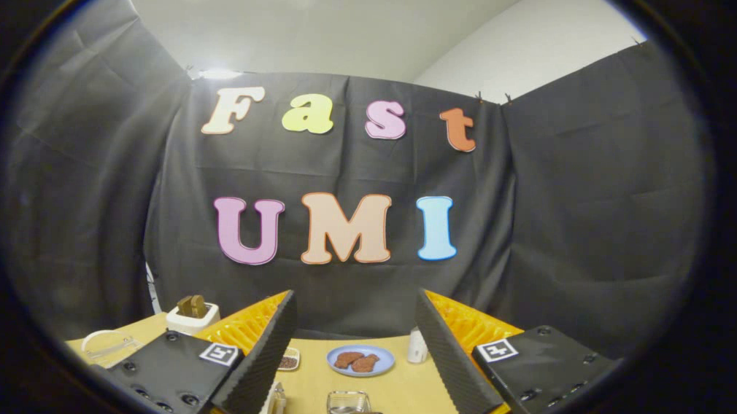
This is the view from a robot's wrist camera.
Q: From where this photo was taken, how far away is pixel x=322, y=76? Answer in a sentence.
A: Pixel x=322, y=76 sits 105.1 cm from the camera.
Q: How far off is pixel x=220, y=257 from pixel x=381, y=64? Answer in a sentence.
A: The 3D distance between pixel x=381, y=64 and pixel x=220, y=257 comes to 251.1 cm.
Q: From pixel x=491, y=181, how far is pixel x=223, y=142? Answer in a sentence.
A: In the real scene, pixel x=491, y=181 and pixel x=223, y=142 are separated by 123.5 cm, point to point.
Q: Need to know the nearer one: pixel x=223, y=142 or pixel x=381, y=64. Answer in a sentence.
A: Measured from the camera, the closer of pixel x=223, y=142 and pixel x=381, y=64 is pixel x=223, y=142.
